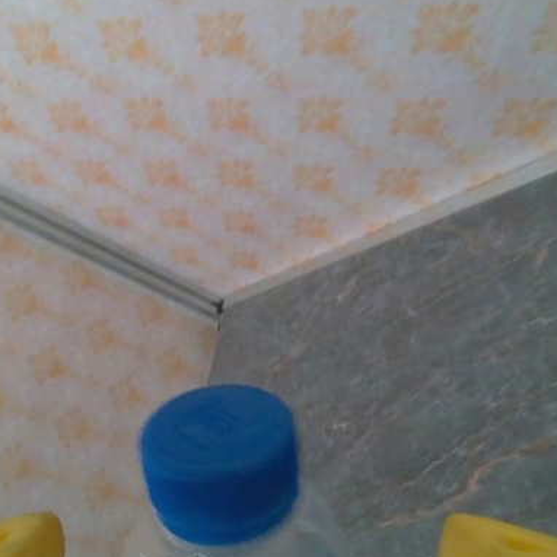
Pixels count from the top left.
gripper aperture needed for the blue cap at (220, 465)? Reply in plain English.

Around 3.0 cm across.

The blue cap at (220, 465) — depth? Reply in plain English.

Around 10.3 cm.

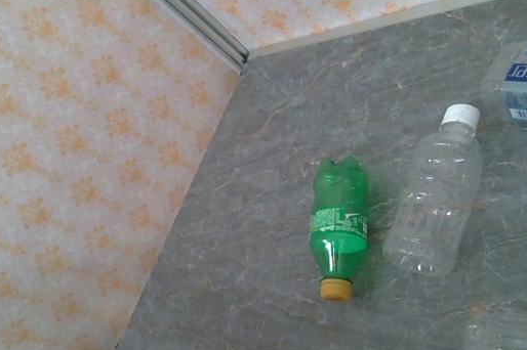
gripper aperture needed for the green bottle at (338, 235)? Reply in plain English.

Around 5.6 cm across.

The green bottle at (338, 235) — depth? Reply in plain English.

Around 40.8 cm.

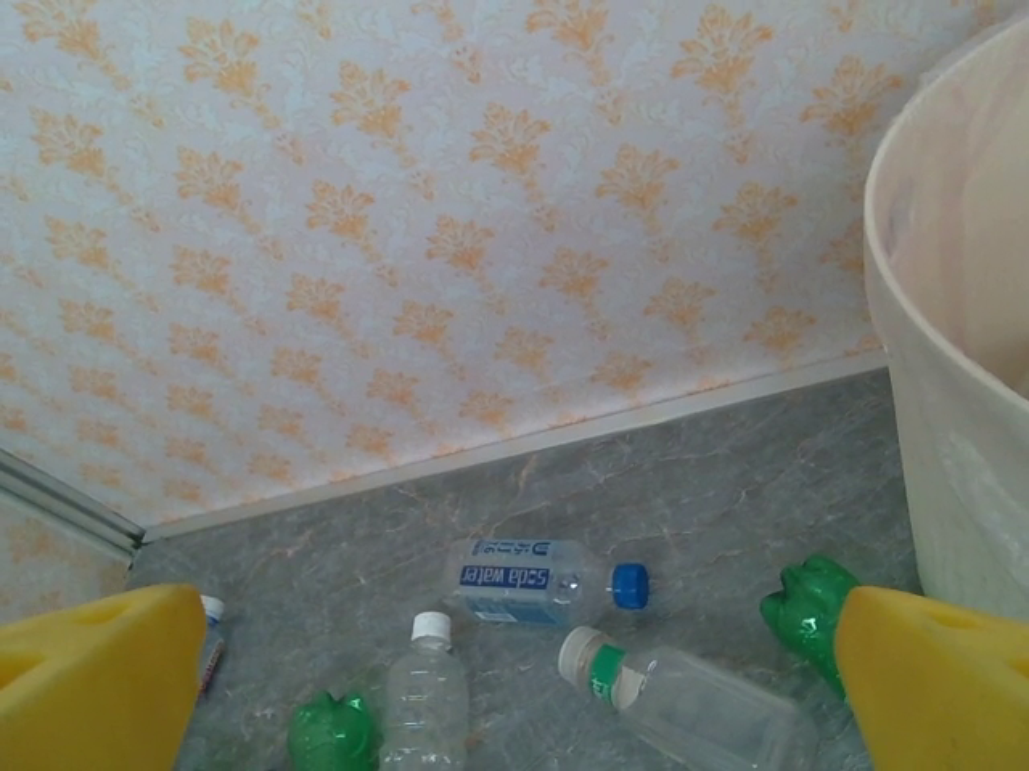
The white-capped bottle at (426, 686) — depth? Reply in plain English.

Around 45.8 cm.

